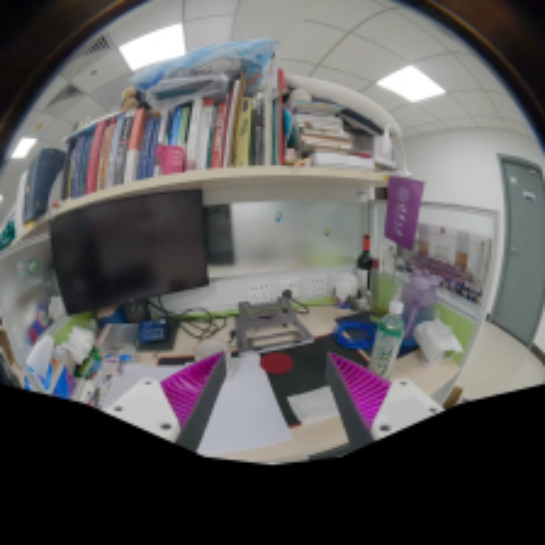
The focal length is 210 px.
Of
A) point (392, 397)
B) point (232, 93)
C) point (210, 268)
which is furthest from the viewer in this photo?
point (210, 268)

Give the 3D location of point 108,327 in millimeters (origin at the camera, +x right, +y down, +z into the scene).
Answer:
(-566, 191, 544)

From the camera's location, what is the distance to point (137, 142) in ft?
1.351

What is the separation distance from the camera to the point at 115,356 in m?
0.468

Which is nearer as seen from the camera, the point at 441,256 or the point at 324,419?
the point at 324,419

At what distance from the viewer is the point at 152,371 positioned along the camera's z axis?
0.467 m

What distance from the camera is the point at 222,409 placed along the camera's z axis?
1.224 ft

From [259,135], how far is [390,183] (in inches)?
15.44

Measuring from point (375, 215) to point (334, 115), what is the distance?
1.410ft

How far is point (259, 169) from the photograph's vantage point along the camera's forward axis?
449 mm

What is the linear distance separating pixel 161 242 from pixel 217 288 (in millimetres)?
264

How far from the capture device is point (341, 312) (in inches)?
30.48

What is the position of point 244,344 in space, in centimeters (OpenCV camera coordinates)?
(-8.4, 21.3, 59.8)

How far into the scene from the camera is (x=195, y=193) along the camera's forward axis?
1.930 feet

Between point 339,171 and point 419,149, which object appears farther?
point 419,149

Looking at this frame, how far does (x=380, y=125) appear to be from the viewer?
0.436 metres

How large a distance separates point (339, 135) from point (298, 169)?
0.603 ft

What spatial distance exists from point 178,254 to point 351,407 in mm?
638

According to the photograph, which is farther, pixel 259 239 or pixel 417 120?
pixel 417 120

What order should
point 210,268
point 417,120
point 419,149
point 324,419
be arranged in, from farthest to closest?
point 419,149 > point 417,120 > point 210,268 > point 324,419

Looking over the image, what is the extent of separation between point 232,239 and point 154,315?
41.2cm

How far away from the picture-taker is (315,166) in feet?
1.580

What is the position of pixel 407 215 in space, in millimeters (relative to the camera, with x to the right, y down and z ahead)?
(367, -154, 483)
